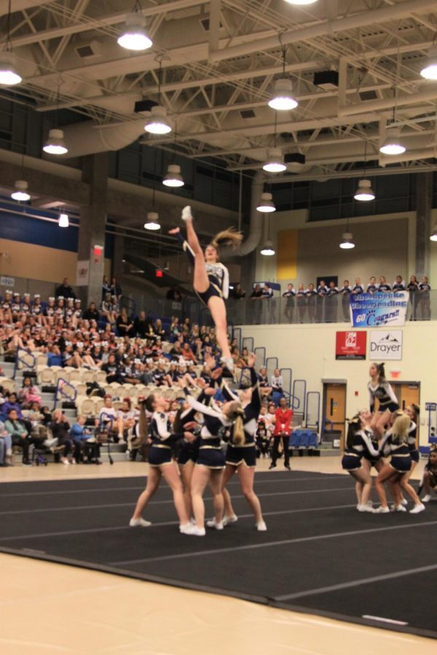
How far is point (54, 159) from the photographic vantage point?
33.8 m

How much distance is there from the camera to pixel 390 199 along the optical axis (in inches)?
1553

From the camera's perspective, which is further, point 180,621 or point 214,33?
point 214,33

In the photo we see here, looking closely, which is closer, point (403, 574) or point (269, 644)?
point (269, 644)

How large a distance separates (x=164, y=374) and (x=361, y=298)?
9147mm

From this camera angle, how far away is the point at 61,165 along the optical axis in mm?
33969

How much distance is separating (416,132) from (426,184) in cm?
841

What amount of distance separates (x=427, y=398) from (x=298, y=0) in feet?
70.4

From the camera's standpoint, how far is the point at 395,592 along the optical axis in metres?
7.80

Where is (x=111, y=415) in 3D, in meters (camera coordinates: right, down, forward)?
(-2.94, 2.44, 24.22)

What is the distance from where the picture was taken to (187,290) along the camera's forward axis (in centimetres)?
4425

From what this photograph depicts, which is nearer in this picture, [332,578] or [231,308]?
[332,578]

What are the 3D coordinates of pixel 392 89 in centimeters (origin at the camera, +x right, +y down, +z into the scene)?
(516, -708, 2609)

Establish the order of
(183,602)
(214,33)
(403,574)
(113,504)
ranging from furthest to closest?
(214,33)
(113,504)
(403,574)
(183,602)

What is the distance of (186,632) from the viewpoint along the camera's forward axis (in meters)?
6.22

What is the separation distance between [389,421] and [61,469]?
9.06 m

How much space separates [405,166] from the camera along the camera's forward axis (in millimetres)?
35594

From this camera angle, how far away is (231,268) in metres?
44.9

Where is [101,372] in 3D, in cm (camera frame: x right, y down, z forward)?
(-364, 140, 2738)

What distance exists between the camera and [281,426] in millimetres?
23266

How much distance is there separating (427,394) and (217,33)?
56.5ft

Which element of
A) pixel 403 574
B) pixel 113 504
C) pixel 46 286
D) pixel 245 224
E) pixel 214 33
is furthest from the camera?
pixel 245 224

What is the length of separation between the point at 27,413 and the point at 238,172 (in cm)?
2194
